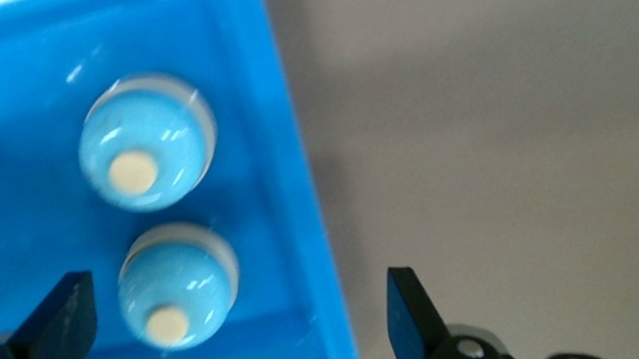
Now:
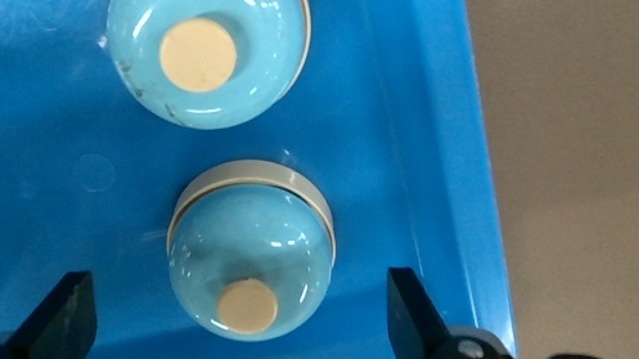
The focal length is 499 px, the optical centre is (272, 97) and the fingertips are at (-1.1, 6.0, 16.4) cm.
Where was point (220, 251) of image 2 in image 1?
[153, 287]
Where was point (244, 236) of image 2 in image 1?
[169, 276]
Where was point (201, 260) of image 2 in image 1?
[140, 293]
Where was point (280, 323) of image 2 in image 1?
[189, 337]
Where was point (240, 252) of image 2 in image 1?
[166, 288]
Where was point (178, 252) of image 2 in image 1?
[125, 287]
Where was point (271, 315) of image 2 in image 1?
[184, 331]
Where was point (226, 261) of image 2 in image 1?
[157, 294]
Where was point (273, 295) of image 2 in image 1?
[186, 317]
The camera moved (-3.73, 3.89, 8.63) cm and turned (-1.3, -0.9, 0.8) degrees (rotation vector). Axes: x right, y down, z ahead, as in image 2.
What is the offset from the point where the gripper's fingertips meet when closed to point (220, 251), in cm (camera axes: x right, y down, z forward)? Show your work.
Match in image 1: (153, 287)
Lens distortion: small
Corrected for the turn = (153, 287) rotated by (1.3, 0.9, -0.8) degrees = (165, 275)
Shift in x = 165 - 220 = -55 px
Pixels from centre = 165 - 272 = -107 px
Depth = (focal length * move right - pixels from centre * move ahead) / shift = (499 * (-3.73) - (-107) * 8.63) / (-55) = (-1861.27 - (-923.41)) / (-55) = -937.86 / (-55) = 17.1 cm
Right of the camera = (x - centre x) * depth / focal length = (220 - 272) * 17.1 / 499 = -1.8 cm
Down from the camera = (y - centre y) * depth / focal length = (251 - 97) * 17.1 / 499 = 5.3 cm
Offset = (right, down, depth) - fingertips = (-1.8, 5.3, 17.1) - (-1.1, 6.0, 16.4) = (-0.7, -0.7, 0.7) cm
Between the fingers? maybe
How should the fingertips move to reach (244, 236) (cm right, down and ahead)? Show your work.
Match in image 1: (169, 276)
Lens distortion: small
Corrected for the turn = (169, 276) rotated by (1.3, 0.9, -0.8) degrees = (180, 264)
Shift in x = 180 - 244 = -64 px
Pixels from centre = 180 - 272 = -92 px
Depth = (focal length * move right - pixels from centre * move ahead) / shift = (499 * (-3.73) - (-92) * 8.63) / (-64) = (-1861.27 - (-793.96)) / (-64) = -1067.31 / (-64) = 16.7 cm
Right of the camera = (x - centre x) * depth / focal length = (244 - 272) * 16.7 / 499 = -0.9 cm
Down from the camera = (y - centre y) * depth / focal length = (236 - 97) * 16.7 / 499 = 4.7 cm
Offset = (right, down, depth) - fingertips = (-0.9, 4.7, 16.7) - (-1.1, 6.0, 16.4) = (0.2, -1.3, 0.3) cm
Between the fingers? maybe
